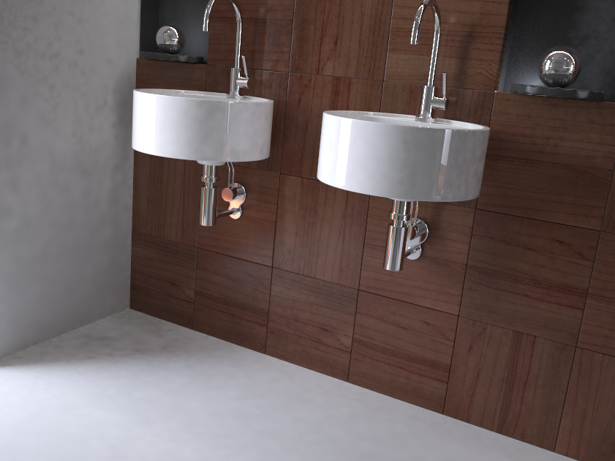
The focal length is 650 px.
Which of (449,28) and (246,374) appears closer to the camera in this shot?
(449,28)

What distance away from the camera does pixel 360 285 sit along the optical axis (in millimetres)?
2019

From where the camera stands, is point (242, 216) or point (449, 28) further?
point (242, 216)

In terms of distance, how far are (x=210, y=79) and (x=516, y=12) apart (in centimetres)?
97

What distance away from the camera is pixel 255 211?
7.07 feet

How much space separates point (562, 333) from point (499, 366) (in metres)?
0.20

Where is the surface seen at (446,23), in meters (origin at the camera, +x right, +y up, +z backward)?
(0.37, 0.56, -1.76)

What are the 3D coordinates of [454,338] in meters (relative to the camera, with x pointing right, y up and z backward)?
(0.43, -0.31, -1.90)

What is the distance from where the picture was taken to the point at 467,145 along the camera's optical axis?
1.49 meters

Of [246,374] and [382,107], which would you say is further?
[246,374]

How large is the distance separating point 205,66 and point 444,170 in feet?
3.36

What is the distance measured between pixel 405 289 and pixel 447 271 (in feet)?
0.47

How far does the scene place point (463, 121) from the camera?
178cm

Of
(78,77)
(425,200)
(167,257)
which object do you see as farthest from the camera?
(167,257)

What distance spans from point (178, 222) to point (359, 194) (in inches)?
28.5

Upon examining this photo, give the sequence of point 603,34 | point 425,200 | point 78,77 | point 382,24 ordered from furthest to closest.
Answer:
point 78,77 → point 382,24 → point 603,34 → point 425,200

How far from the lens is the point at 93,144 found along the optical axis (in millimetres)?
2190

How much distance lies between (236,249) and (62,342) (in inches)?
26.4

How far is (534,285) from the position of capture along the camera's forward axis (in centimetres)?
177

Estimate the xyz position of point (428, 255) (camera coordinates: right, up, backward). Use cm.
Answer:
(35, -7, -190)

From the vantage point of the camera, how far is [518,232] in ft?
5.79

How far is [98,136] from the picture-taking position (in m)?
2.20

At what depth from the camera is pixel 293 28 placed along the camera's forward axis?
198cm
